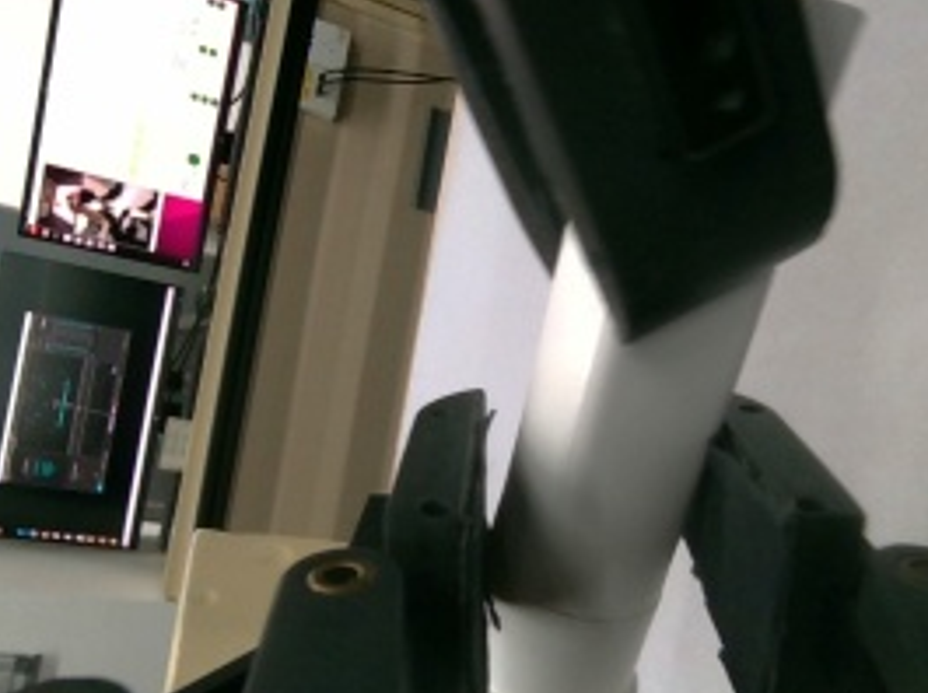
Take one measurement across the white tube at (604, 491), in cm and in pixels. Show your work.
Real size ≈ 2.1 cm
Opposite edges: (513, 469), (680, 510)
Apparent size = sqrt((680 - 513)^2 + (510 - 469)^2) = 172 px
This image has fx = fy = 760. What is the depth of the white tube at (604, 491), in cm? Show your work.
Depth = focal length * real size / apparent size = 760 * 2.1 / 172 = 9.3 cm
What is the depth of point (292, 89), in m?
1.106
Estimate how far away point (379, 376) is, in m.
1.499
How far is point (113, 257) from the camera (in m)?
1.638
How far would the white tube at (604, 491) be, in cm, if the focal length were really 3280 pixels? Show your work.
Depth = focal length * real size / apparent size = 3280 * 2.1 / 172 = 40.0 cm
